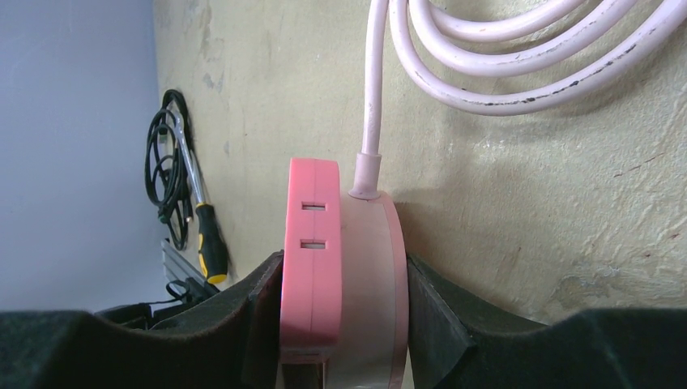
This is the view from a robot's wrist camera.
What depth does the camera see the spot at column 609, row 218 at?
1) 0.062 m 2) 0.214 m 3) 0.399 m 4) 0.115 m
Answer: 4) 0.115 m
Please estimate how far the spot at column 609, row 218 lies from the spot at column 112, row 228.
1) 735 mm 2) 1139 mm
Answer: 1) 735 mm
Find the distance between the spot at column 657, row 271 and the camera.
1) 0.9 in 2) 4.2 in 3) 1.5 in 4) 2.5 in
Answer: 2) 4.2 in
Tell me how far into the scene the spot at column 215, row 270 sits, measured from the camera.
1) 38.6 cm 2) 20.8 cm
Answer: 1) 38.6 cm
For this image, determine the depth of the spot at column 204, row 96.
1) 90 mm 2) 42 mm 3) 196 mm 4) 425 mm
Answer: 4) 425 mm
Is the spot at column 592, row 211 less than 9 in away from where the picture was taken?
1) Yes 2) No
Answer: 1) Yes
